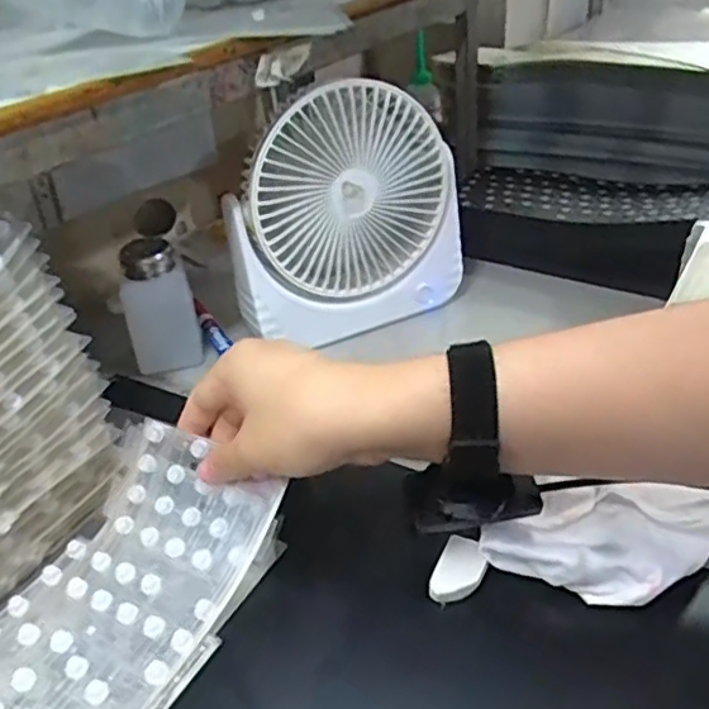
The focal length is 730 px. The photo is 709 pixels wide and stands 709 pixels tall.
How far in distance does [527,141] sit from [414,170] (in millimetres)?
293

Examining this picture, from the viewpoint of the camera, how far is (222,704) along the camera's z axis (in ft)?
1.134

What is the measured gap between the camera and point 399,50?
96.0 centimetres

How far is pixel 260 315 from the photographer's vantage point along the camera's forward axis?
1.909 feet

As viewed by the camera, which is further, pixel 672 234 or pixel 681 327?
pixel 672 234

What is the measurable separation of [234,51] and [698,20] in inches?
62.83

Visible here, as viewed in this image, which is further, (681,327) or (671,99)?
(671,99)

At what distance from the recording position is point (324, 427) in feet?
1.122

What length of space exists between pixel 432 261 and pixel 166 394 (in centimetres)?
25.1

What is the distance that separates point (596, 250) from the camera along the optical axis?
0.655 meters

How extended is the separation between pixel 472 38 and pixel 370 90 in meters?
0.223

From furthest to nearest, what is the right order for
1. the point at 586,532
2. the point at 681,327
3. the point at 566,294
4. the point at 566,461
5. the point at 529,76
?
the point at 529,76 → the point at 566,294 → the point at 586,532 → the point at 566,461 → the point at 681,327

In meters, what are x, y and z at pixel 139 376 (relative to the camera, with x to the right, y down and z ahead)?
(-0.178, 0.018, 0.604)

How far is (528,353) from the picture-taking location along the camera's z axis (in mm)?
329

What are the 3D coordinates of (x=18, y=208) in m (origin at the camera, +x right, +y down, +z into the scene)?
(-0.308, -0.134, 0.666)

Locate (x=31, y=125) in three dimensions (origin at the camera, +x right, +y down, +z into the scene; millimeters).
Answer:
(-154, -109, 347)

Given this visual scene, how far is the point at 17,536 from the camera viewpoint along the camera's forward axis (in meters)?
0.421

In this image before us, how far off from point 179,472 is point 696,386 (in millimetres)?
282

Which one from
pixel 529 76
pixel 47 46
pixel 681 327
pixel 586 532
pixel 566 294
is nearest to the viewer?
pixel 681 327

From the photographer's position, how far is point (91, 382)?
1.459ft

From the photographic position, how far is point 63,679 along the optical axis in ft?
1.176

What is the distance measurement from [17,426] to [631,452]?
319 millimetres

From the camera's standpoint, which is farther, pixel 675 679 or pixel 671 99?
pixel 671 99
